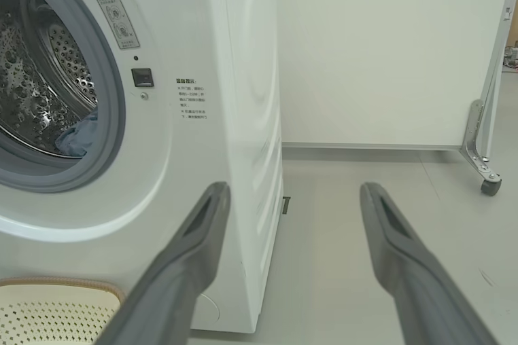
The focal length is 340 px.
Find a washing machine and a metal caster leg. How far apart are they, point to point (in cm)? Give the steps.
Washing machine: at (62, 85), depth: about 63.5 cm
Metal caster leg: at (470, 154), depth: about 99.0 cm
Gap across the image: about 97.8 cm
Depth gap = 99.0 - 63.5 = 35.5 cm
Total distance = sqrt(gap across the image^2 + depth gap^2) = sqrt(97.8^2 + 35.5^2) = 104.0 cm
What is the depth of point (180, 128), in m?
0.36
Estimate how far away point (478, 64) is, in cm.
87.9
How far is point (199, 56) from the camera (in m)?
0.32
